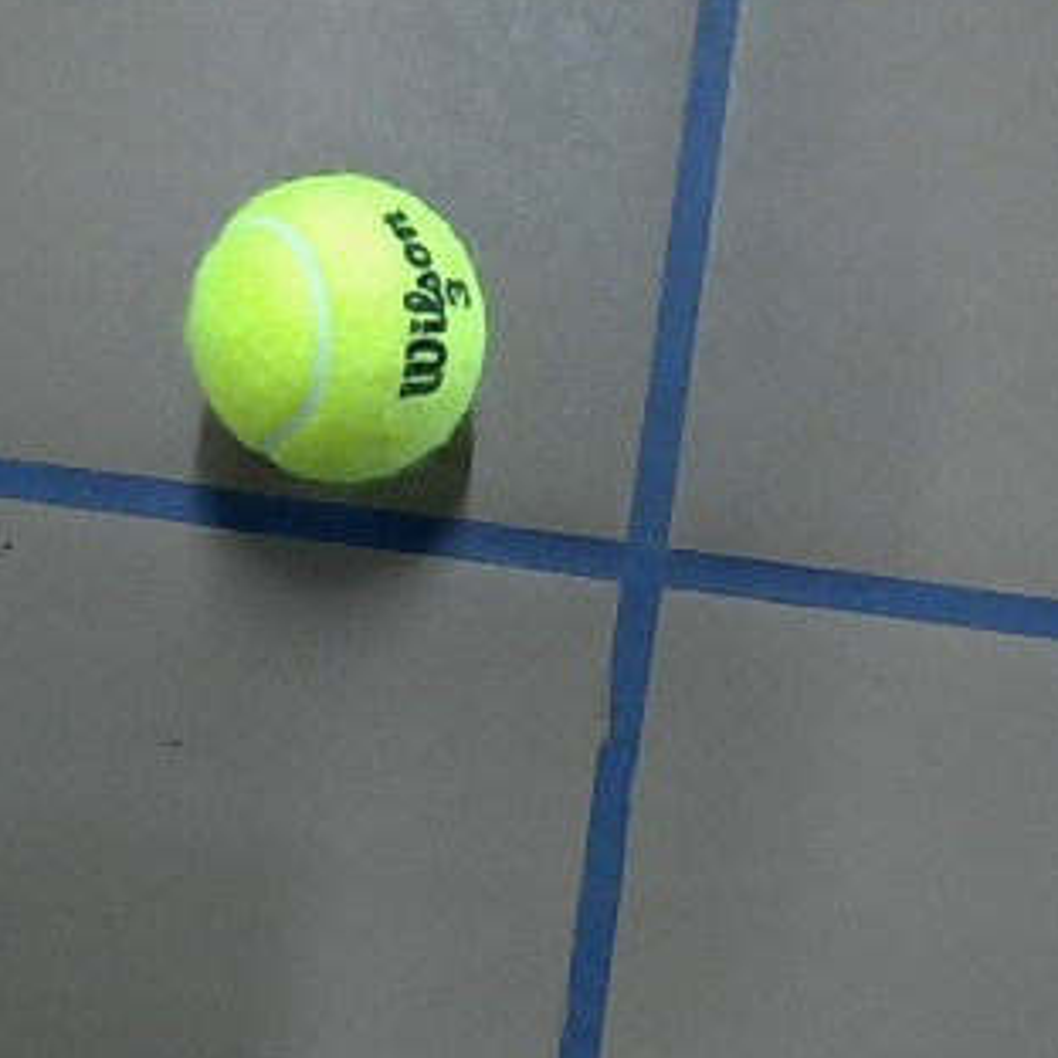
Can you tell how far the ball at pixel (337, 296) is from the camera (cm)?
32.8 centimetres
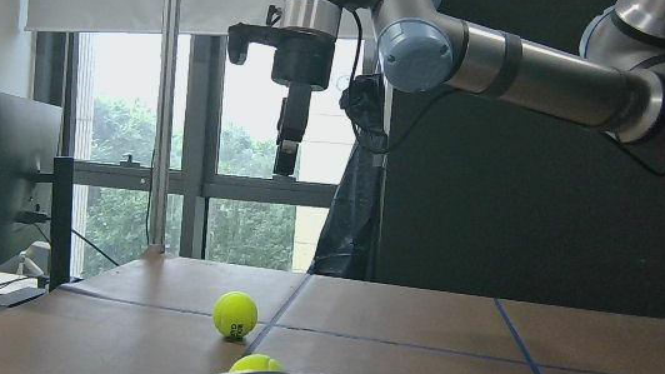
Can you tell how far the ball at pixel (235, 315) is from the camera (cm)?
85.2 centimetres
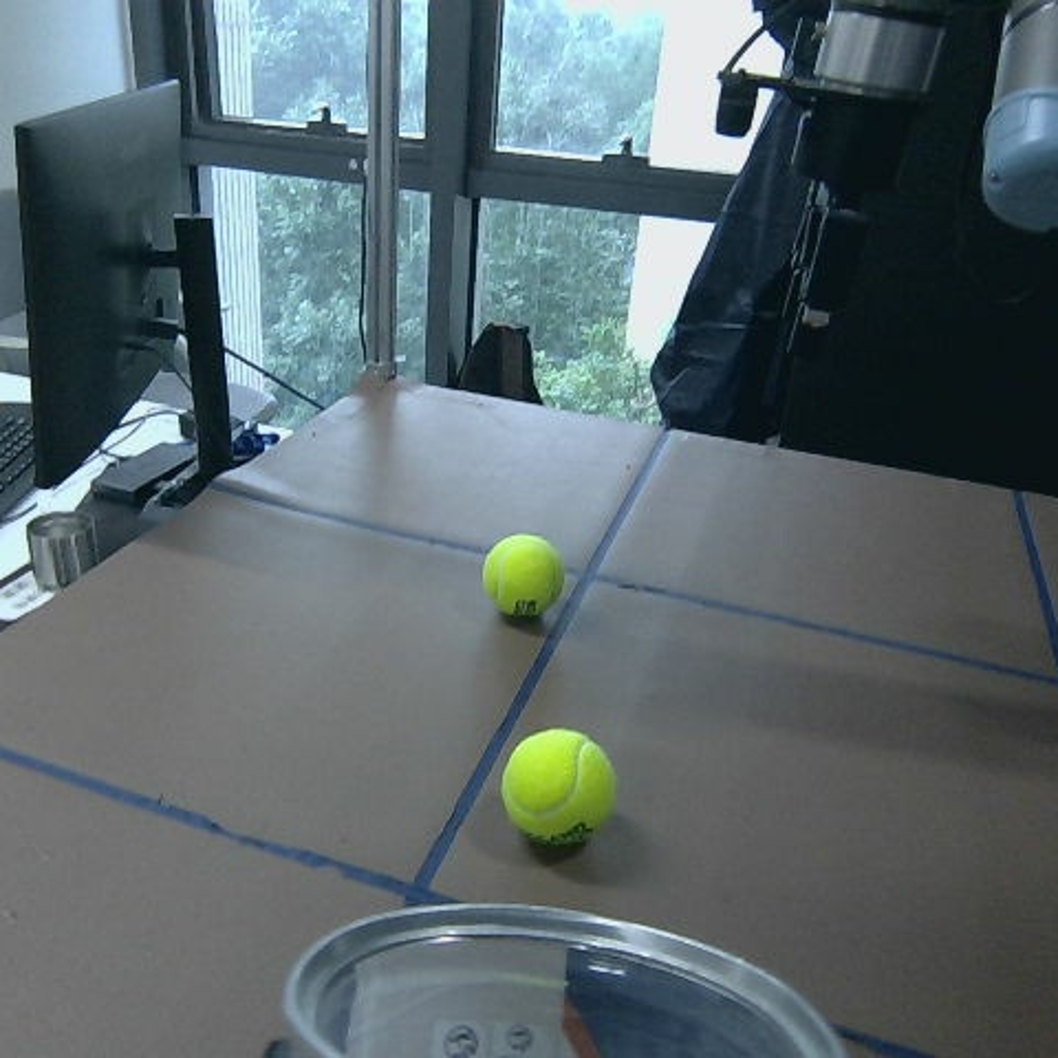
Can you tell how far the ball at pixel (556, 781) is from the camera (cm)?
60.4 centimetres
